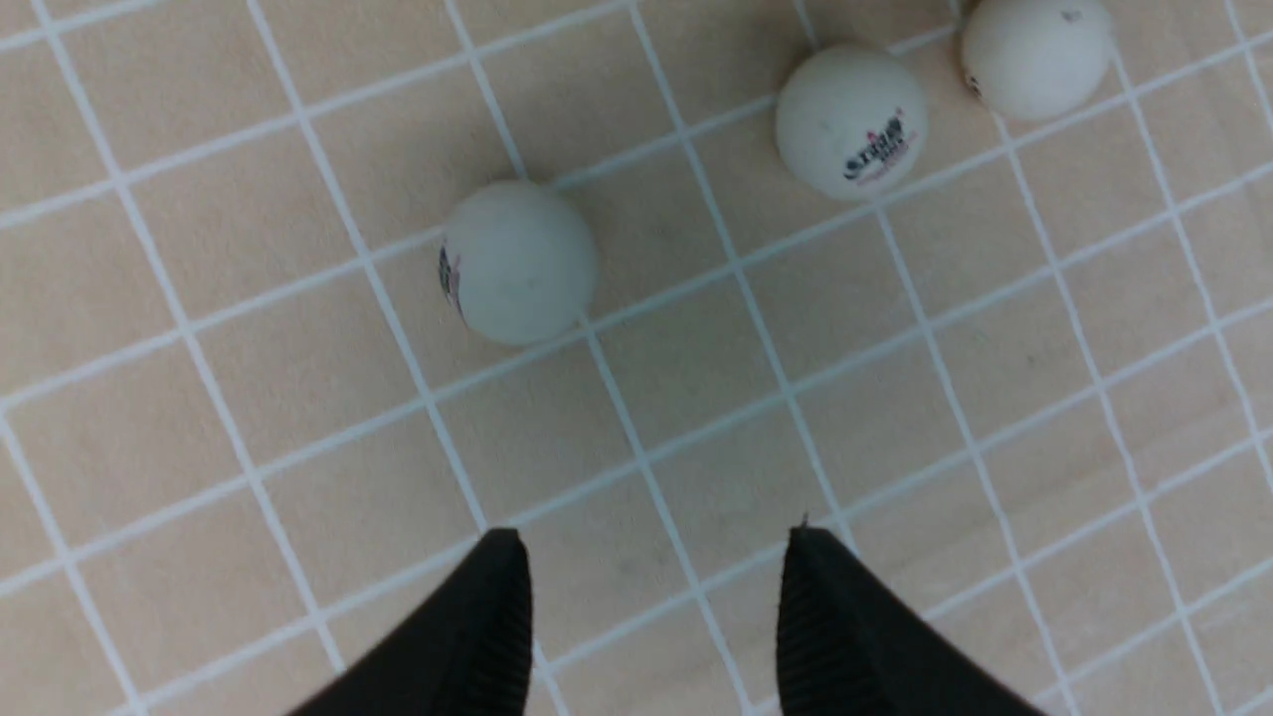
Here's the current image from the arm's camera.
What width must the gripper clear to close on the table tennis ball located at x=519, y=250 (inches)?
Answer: 1.5 in
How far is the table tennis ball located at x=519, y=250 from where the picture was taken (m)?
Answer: 0.211 m
